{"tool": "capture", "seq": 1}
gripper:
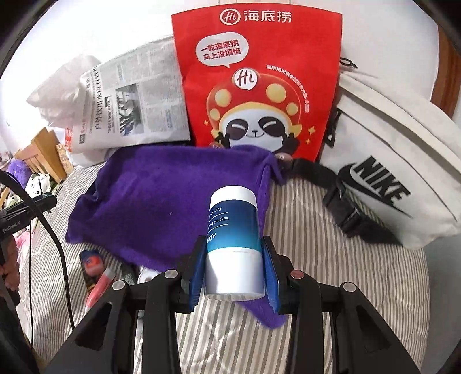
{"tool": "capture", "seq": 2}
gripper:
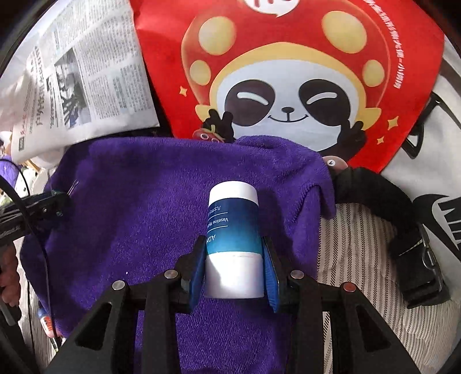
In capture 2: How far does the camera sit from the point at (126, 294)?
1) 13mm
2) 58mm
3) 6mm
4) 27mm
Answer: 2
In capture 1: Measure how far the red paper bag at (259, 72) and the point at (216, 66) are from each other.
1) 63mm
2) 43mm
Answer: 1
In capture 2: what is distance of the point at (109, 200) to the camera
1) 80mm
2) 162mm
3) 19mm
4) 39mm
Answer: 2
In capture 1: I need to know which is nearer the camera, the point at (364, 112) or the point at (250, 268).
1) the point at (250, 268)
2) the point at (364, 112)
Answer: 1
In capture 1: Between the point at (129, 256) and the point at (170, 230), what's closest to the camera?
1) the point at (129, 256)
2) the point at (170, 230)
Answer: 1
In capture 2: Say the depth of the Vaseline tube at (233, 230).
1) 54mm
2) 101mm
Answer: 2
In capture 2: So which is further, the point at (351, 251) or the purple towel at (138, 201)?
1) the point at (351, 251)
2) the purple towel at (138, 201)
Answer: 2
